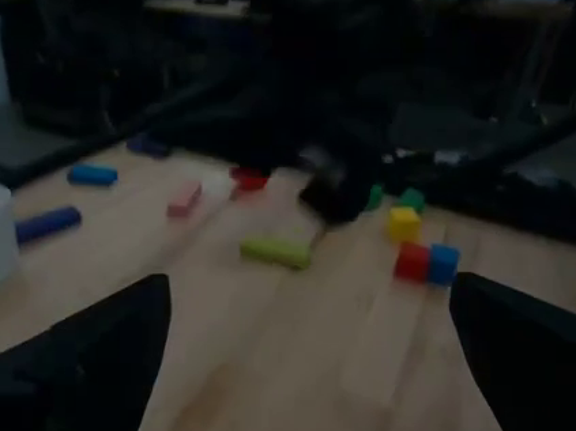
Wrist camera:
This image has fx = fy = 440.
1. To line the yellow-green bar up horizontally with the blue cube at pixel (x=443, y=254) in the image, which way should it slide, right or left?
(A) right
(B) left
(A)
2. To pan the camera from the yellow-green bar toward the red cube at pixel (x=413, y=261), which way should it turn, right or left?
(A) right
(B) left
(A)
3. To drag the yellow cube at pixel (x=403, y=225) toward the centre of the photo, which way should it be pulled, right or left?
(A) left
(B) right
(A)
